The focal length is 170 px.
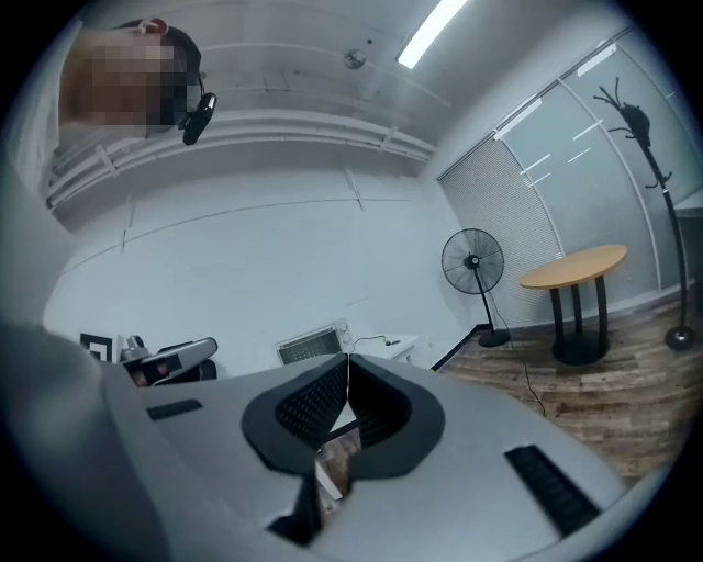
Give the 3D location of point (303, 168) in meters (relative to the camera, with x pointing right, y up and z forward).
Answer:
(-0.526, 1.205, 1.626)

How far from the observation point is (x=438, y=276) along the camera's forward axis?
1.94 metres

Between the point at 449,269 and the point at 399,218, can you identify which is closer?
the point at 449,269

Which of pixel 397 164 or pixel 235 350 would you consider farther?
pixel 397 164

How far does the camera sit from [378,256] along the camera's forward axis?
65.44 inches

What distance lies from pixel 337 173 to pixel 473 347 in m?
2.68

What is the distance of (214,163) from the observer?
1.26 m

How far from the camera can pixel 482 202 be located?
64.95 inches

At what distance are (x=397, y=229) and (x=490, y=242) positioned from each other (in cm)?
112.2

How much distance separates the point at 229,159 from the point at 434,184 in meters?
2.68

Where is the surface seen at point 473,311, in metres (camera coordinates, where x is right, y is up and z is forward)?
(1.780, -0.506, 2.054)

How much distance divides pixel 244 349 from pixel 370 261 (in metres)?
1.32

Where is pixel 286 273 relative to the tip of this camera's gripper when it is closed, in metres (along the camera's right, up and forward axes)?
(-0.514, 0.073, 1.177)

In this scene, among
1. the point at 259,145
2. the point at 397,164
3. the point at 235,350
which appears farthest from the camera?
the point at 397,164

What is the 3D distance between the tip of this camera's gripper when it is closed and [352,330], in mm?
1328

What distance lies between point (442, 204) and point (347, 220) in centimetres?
150.6

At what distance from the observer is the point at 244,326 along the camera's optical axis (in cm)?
107.1

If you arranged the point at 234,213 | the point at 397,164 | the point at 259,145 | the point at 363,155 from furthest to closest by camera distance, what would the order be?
1. the point at 397,164
2. the point at 363,155
3. the point at 259,145
4. the point at 234,213

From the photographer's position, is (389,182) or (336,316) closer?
(336,316)

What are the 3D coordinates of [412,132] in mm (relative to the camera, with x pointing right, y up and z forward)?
(987, 2314, 2073)

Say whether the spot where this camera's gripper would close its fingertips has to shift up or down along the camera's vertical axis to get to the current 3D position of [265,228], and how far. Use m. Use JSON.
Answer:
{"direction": "up", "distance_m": 0.461}

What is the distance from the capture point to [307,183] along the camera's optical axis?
158.1cm

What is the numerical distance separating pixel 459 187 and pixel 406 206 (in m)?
0.80

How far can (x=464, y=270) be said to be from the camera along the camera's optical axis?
5.759 ft

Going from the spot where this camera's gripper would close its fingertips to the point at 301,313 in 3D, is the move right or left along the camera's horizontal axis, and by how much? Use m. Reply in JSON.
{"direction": "left", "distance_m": 0.380}

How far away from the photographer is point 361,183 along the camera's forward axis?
1861 mm

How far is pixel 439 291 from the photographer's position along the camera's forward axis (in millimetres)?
1880
